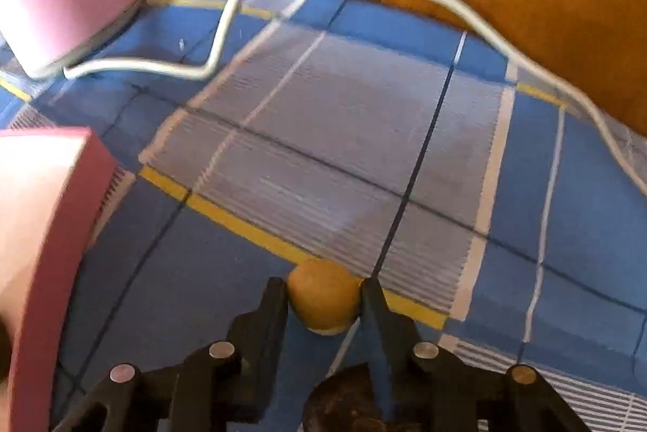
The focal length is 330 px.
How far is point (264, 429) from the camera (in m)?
0.102
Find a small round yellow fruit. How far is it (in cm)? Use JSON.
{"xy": [325, 297], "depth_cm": 10.6}
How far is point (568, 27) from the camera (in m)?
0.177
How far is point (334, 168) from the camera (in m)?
0.157
